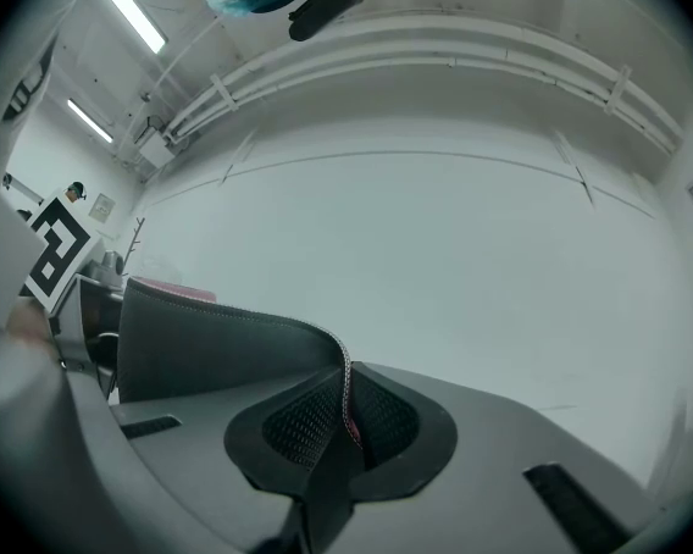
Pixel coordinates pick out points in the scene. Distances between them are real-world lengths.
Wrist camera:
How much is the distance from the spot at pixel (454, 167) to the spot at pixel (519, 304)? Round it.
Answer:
26 in
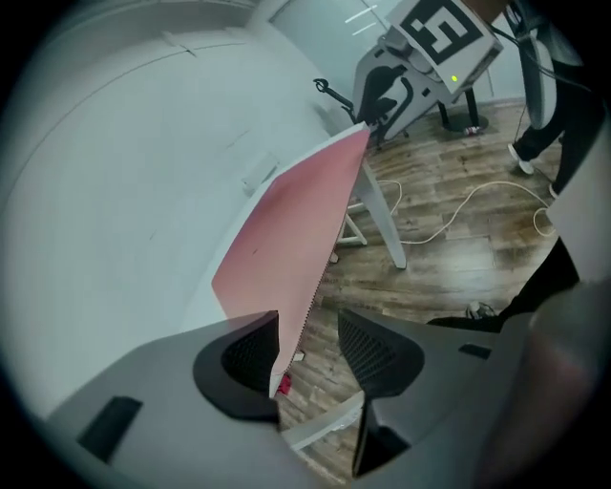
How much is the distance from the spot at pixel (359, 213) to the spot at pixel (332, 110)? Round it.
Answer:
74 in
